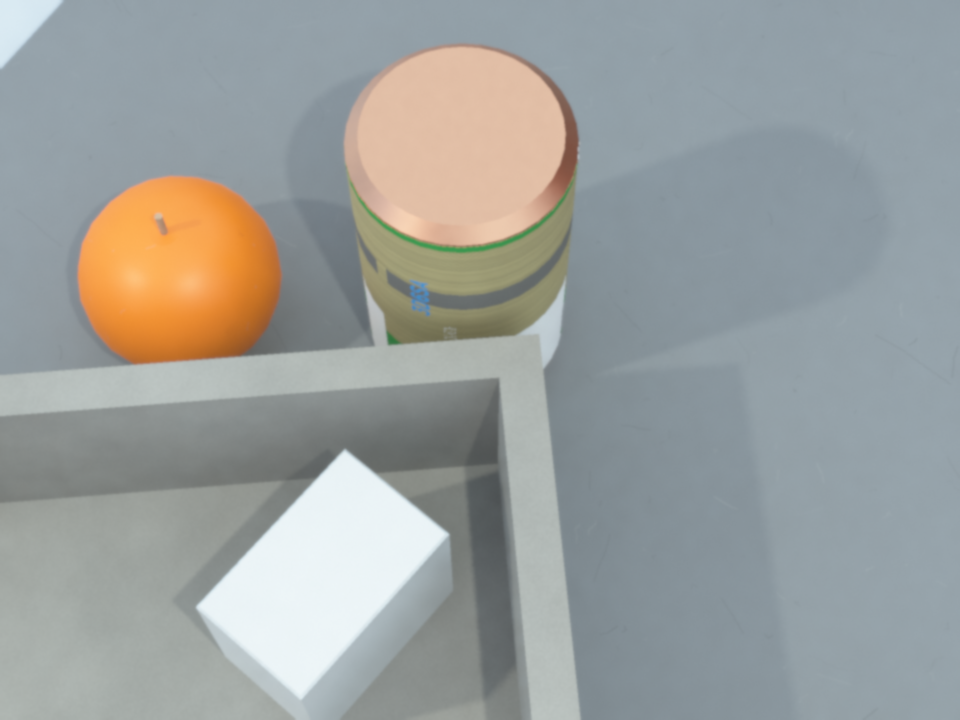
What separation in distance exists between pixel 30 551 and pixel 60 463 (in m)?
0.04

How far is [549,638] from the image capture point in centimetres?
44.7

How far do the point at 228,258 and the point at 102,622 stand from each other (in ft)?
0.40

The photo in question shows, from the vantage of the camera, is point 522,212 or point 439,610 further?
point 439,610

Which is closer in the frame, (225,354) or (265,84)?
(225,354)

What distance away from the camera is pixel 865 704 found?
51.4 cm

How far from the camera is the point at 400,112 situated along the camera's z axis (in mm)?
460

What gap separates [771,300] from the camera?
571mm

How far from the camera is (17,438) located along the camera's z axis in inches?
19.30

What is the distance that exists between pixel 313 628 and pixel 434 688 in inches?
2.67

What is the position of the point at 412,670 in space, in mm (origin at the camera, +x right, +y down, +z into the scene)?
(-21, 98, 516)

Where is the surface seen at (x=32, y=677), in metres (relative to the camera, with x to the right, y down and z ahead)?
(-0.141, 0.100, 0.516)

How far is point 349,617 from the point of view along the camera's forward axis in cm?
46.2

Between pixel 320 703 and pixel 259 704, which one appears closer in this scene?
pixel 320 703

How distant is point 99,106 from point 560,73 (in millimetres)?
171

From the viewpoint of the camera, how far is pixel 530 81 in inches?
18.27

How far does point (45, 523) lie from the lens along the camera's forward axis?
0.54 m
